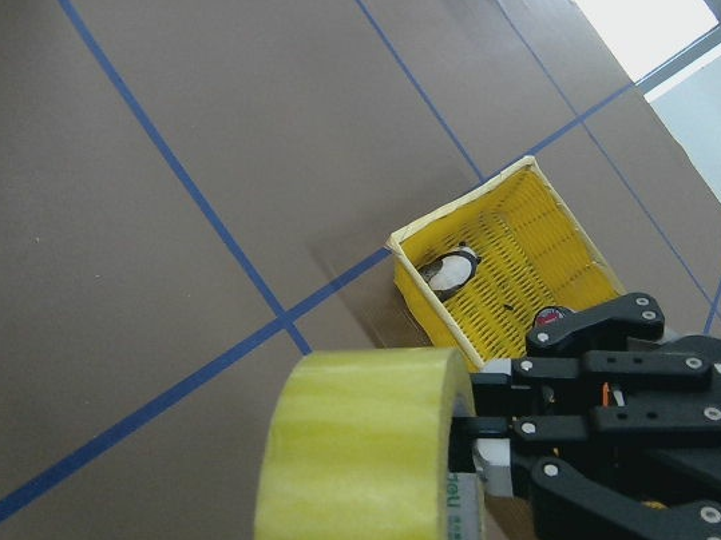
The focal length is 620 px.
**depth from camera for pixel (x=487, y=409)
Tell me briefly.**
Looks like 244 millimeters.

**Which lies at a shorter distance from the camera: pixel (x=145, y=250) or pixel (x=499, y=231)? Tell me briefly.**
Pixel (x=145, y=250) is closer to the camera.

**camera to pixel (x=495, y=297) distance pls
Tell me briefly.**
688 millimeters or so.

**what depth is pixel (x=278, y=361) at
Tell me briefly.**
Depth: 483 millimeters.

